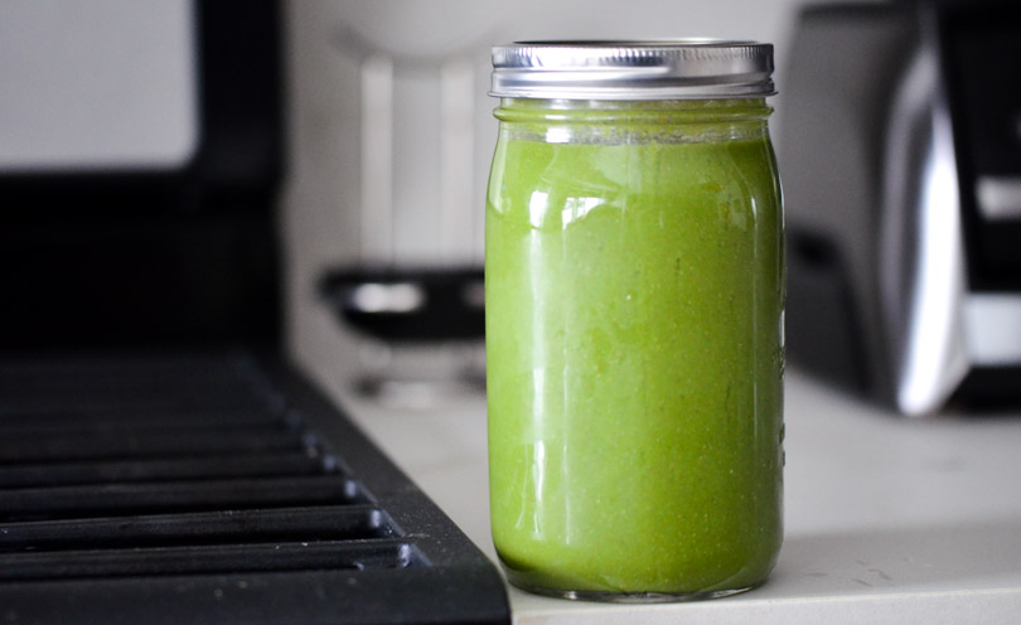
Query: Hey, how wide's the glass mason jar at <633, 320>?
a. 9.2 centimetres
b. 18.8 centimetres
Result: a.
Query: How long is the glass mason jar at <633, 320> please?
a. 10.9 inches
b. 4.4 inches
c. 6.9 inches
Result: c.
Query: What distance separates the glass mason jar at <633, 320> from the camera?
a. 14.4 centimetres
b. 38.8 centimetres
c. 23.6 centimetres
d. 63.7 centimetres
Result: d.
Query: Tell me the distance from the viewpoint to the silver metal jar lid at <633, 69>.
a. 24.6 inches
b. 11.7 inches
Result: a.
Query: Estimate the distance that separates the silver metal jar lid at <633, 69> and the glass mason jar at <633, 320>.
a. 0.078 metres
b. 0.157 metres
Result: a.
